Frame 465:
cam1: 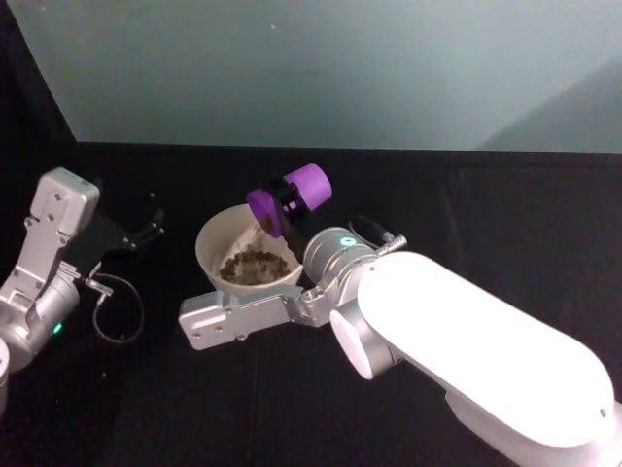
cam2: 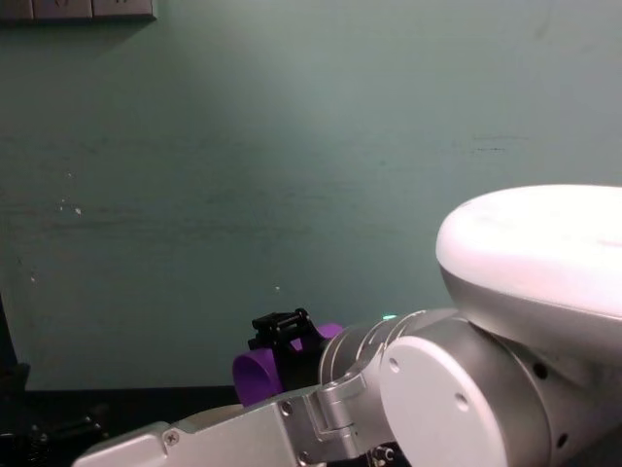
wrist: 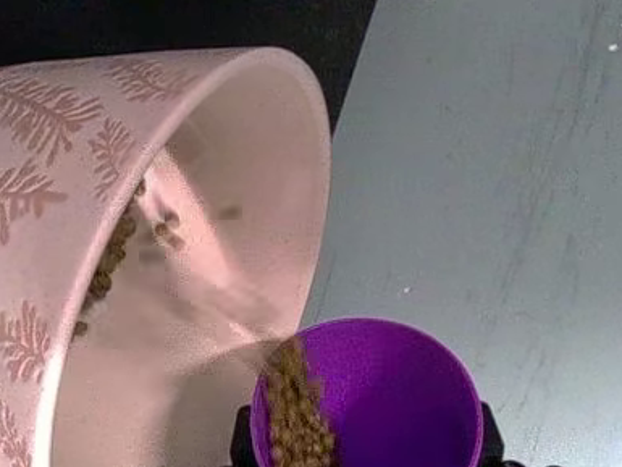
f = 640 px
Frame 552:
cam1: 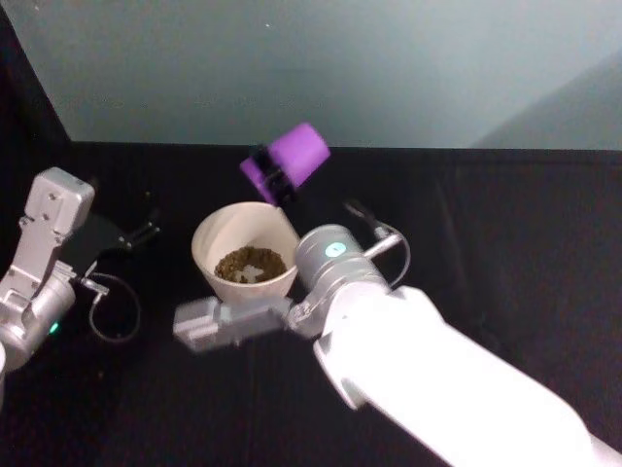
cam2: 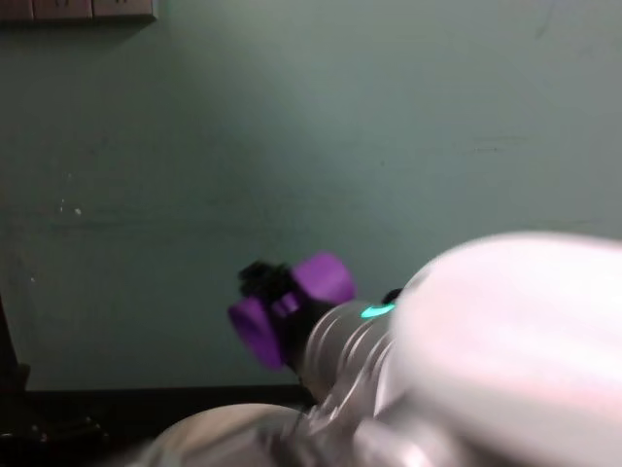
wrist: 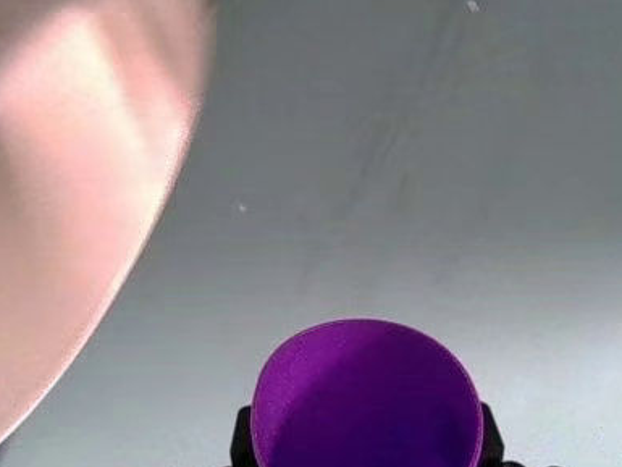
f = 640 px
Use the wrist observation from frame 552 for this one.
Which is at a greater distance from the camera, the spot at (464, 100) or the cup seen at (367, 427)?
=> the spot at (464, 100)
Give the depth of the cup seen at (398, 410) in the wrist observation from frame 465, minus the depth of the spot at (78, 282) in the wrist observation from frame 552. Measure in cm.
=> -4.3cm
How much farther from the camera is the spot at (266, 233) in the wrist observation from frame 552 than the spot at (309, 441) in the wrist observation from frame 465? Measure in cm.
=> 56.3cm
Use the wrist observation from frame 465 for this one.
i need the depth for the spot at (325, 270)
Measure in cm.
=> approximately 75.8cm
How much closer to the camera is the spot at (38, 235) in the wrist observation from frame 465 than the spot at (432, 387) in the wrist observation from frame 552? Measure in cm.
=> 4.6cm
